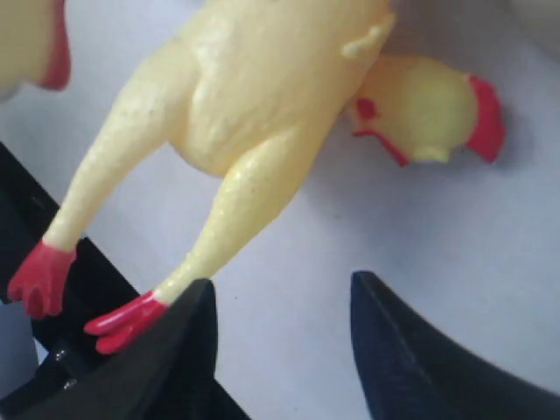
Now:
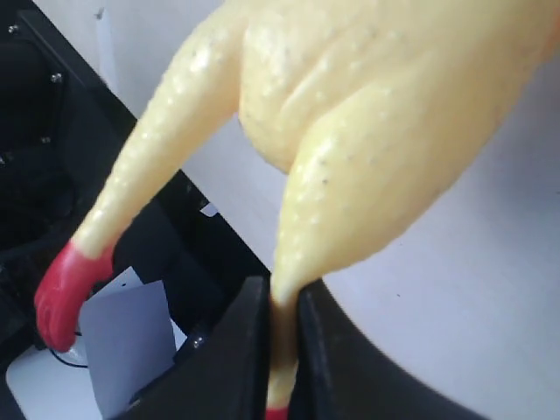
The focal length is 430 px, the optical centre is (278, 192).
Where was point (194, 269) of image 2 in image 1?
hidden
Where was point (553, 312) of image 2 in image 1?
[336, 302]
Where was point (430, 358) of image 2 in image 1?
[258, 348]
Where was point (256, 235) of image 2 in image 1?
[118, 254]
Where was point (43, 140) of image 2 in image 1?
out of view
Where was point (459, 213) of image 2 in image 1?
[274, 231]
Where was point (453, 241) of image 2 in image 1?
[271, 252]
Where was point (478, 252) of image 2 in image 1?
[287, 260]
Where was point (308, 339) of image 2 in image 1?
on the gripper
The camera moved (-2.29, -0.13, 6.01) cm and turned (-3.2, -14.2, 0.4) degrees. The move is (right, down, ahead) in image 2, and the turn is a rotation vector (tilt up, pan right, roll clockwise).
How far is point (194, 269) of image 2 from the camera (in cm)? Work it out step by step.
In image 1: hidden, so can't triangulate
Depth ≈ 48.5 cm
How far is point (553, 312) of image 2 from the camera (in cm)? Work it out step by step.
In image 1: (336, 302)
Lens distortion: small
Without the rotation = (336, 302) rotated by (3.2, 14.2, -0.4) degrees = (450, 282)
Disparity in x = 450 - 553 = -103 px
Pixels from centre = 450 - 278 = 172 px
Depth = (focal length · move right - pixels from centre · move ahead) / disparity = (430 · (-2.29) - 172 · 6.01) / (-103) = (-984.7 - 1033.72) / (-103) = -2018.42 / (-103) = 19.6 cm
